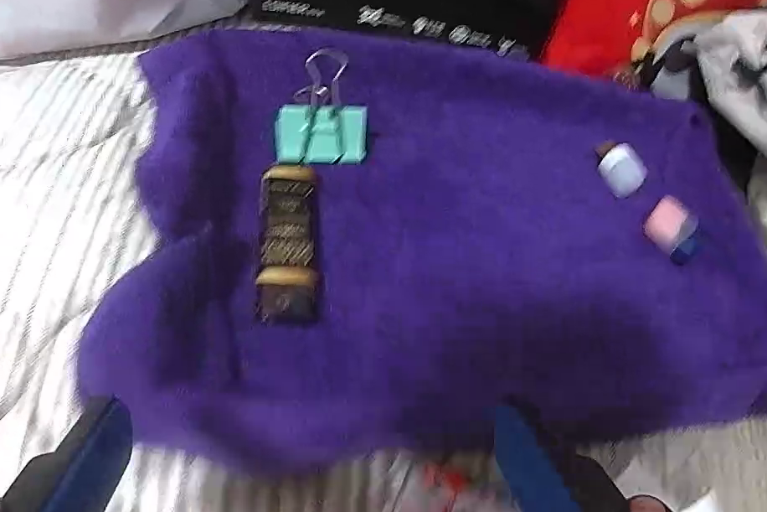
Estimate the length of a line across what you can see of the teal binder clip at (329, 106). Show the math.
Actual size ≈ 3.8 cm
Edges: (284, 106), (362, 106)
Size in pixels = 362 - 284 = 78 px
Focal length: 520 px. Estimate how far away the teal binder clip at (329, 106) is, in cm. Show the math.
Depth = focal length * actual size / size in pixels = 520 * 3.8 / 78 = 25.3 cm
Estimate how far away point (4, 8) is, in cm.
23.6
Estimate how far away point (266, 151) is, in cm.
24.8
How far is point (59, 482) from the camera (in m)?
0.079
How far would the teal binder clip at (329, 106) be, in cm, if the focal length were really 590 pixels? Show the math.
Depth = focal length * actual size / size in pixels = 590 * 3.8 / 78 = 28.7 cm
